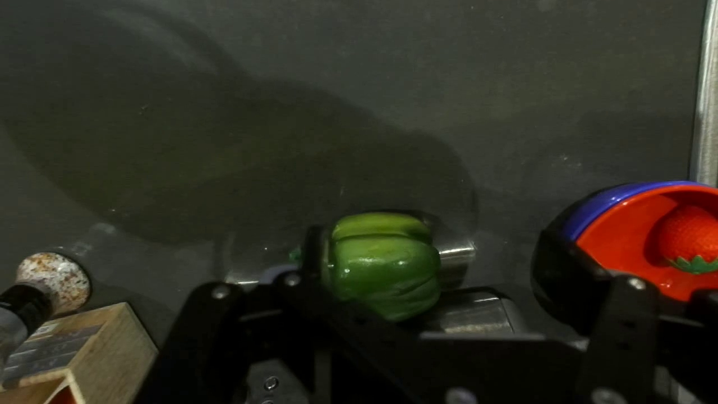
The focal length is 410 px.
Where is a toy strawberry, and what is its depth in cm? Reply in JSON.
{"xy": [689, 225], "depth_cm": 31.5}
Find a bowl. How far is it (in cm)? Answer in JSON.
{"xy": [617, 239], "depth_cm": 34.2}
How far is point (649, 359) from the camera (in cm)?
8.2
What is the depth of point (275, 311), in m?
0.111
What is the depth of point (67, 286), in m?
0.364
